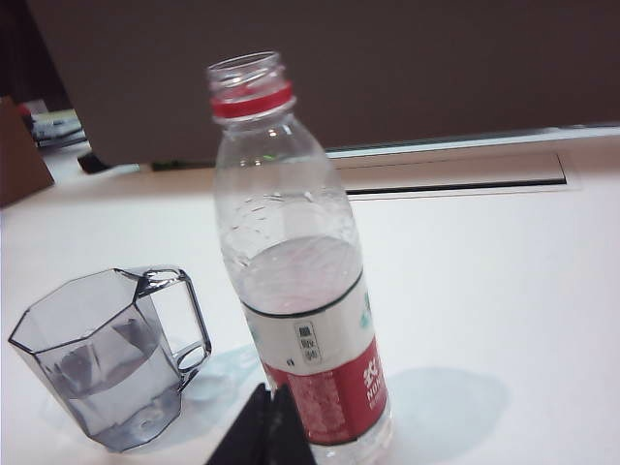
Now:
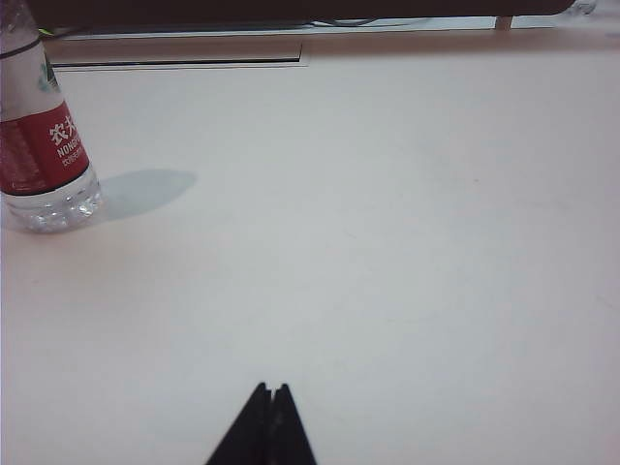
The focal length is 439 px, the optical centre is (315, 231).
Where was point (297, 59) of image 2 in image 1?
[564, 180]
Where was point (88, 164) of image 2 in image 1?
[387, 390]
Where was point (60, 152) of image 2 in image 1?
[369, 394]
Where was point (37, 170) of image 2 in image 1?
[343, 420]
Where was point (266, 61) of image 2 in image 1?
[521, 184]
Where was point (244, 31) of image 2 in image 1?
[473, 141]
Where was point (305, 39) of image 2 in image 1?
[558, 148]
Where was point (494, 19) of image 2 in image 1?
out of view
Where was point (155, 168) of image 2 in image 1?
[439, 365]
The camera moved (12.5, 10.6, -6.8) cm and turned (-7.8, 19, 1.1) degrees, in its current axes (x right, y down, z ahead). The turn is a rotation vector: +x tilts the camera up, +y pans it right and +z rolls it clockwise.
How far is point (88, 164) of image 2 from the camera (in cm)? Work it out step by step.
In image 1: (387, 390)
Lens distortion: small
With the camera's turn undone = (387, 390) rotated by (7.8, -19, -1.1) degrees = (242, 325)
Disparity in y = 325 − 164 = 161 px
Pixels from centre = 325 − 231 = 94 px
Depth = (focal length × move down − pixels from centre × move ahead) ÷ disparity = (439 × 10.6 − 94 × (-6.8)) ÷ 161 = (4653.4 − (-639.2)) ÷ 161 = 5292.6 ÷ 161 = 32.9 cm
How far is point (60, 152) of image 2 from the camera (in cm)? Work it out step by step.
In image 1: (369, 394)
Lens distortion: small
With the camera's turn undone = (369, 394) rotated by (7.8, -19, -1.1) degrees = (225, 330)
Disparity in y = 330 − 152 = 178 px
Pixels from centre = 330 − 231 = 99 px
Depth = (focal length × move down − pixels from centre × move ahead) ÷ disparity = (439 × 10.6 − 99 × (-6.8)) ÷ 178 = (4653.4 − (-673.2)) ÷ 178 = 5326.6 ÷ 178 = 29.9 cm
